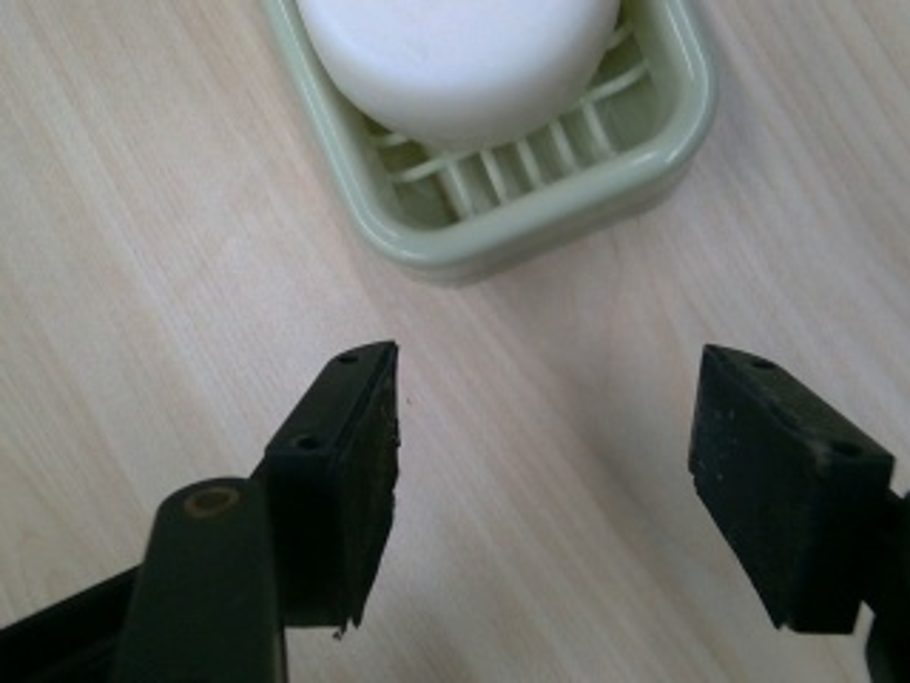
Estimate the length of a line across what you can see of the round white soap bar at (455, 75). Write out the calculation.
Real size ≈ 5.1 cm
Endpoints: (331, 75), (590, 75)
Apparent size = 590 − 331 = 259 px
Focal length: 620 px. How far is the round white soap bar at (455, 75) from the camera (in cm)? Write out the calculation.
Distance = focal length × real size ÷ apparent size = 620 × 5.1 ÷ 259 = 12.2 cm
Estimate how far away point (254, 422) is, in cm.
17.2
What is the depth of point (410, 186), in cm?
15.3
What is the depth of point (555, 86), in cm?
12.0
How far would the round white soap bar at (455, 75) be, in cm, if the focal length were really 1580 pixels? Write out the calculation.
Distance = focal length × real size ÷ apparent size = 1580 × 5.1 ÷ 259 = 31.1 cm
